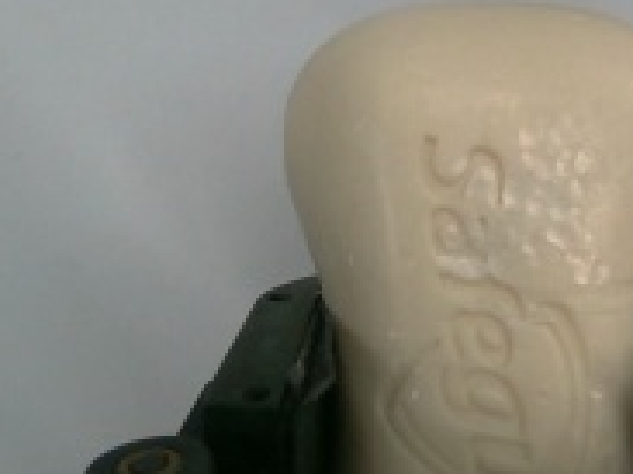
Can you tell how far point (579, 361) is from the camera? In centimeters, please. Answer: 7.4 centimeters
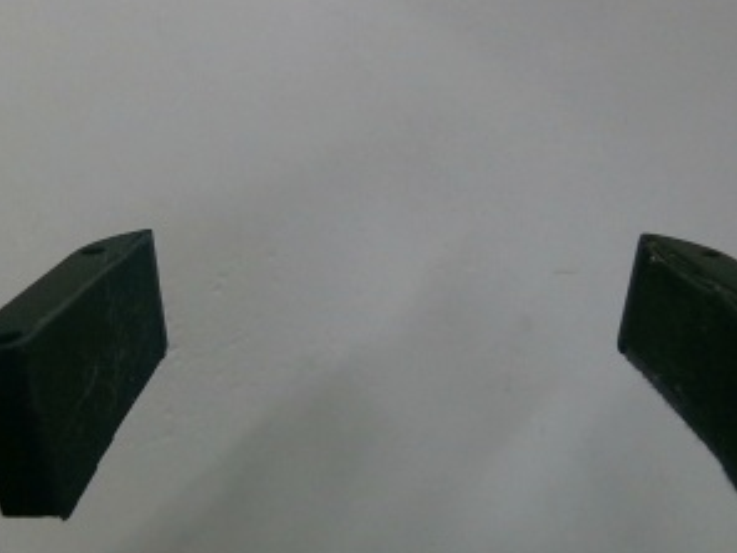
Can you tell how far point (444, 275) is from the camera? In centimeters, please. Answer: 17.1 centimeters
